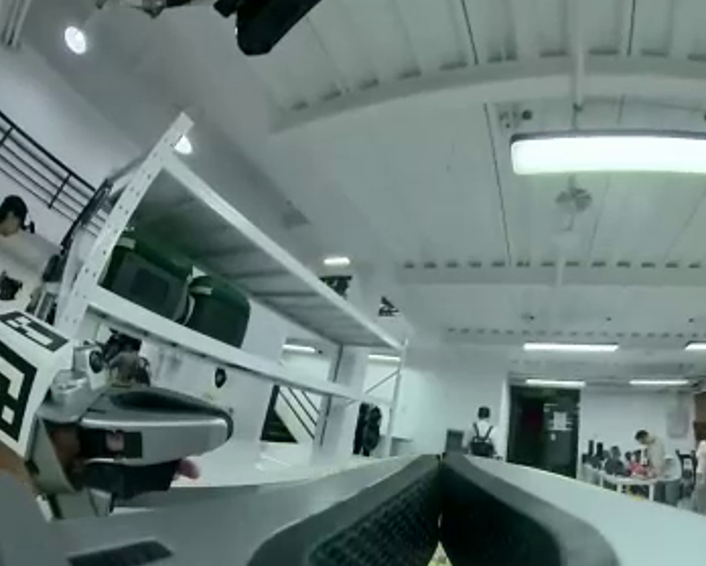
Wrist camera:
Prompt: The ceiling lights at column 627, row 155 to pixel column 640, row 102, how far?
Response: 40.7 cm

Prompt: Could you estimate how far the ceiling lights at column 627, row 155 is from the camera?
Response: 96.3 cm

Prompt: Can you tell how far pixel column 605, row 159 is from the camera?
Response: 104.1 cm

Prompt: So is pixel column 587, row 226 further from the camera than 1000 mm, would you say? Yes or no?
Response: yes

